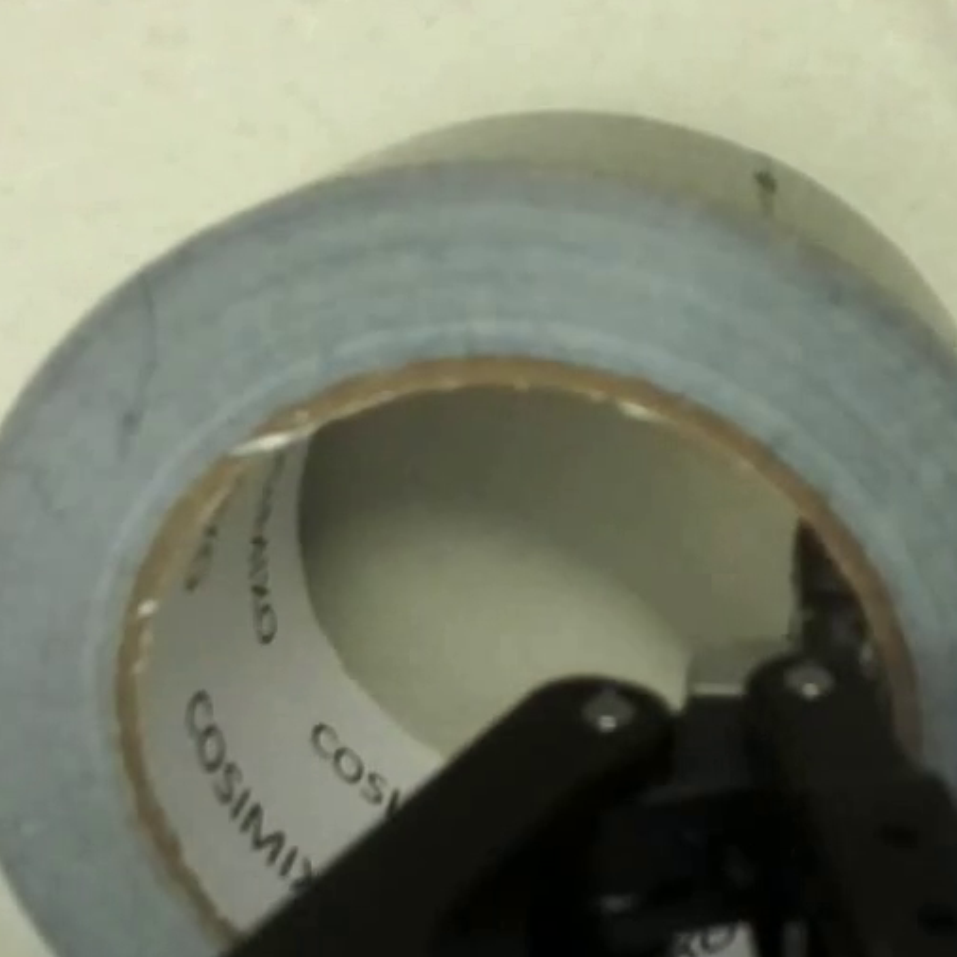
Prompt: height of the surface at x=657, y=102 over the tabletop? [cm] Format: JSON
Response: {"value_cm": 0.0}

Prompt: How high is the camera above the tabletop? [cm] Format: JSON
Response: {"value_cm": 18.1}

